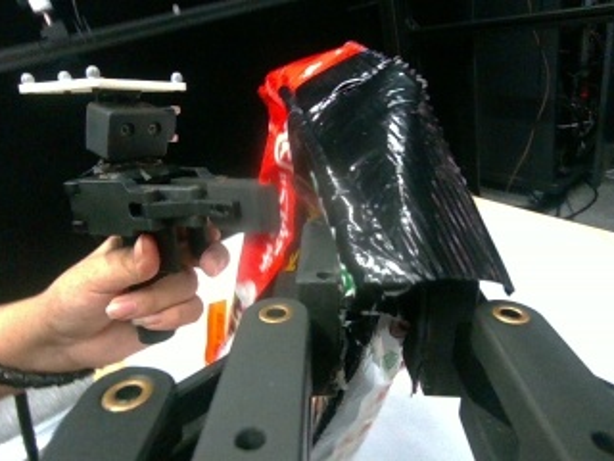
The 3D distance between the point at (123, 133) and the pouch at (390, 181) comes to 21.0 centimeters.
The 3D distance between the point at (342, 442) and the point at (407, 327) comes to 3.3 centimeters.
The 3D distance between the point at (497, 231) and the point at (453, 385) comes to 50.7 centimeters.
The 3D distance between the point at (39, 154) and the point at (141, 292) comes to 106.5 centimeters.
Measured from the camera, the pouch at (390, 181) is 8.5 centimeters away.
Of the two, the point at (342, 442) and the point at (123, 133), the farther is the point at (123, 133).
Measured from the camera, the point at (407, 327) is 8.4 centimeters away.
